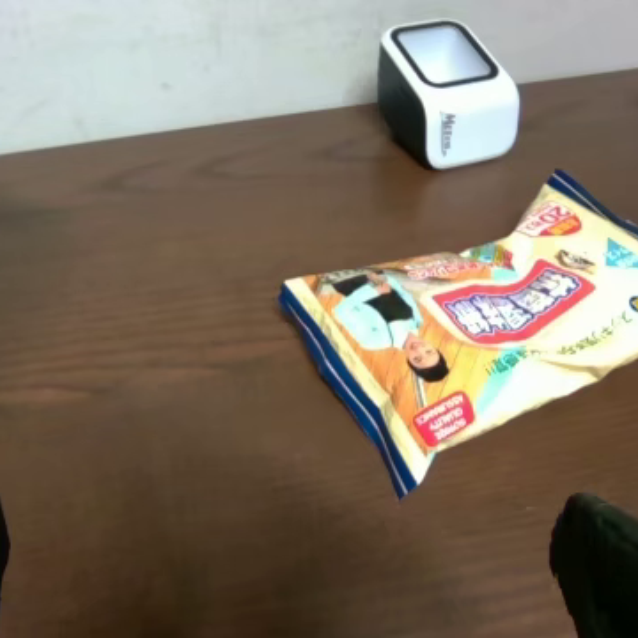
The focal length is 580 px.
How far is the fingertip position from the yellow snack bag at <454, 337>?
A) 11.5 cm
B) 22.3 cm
B
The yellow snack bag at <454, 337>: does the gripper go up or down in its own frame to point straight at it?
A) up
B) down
B
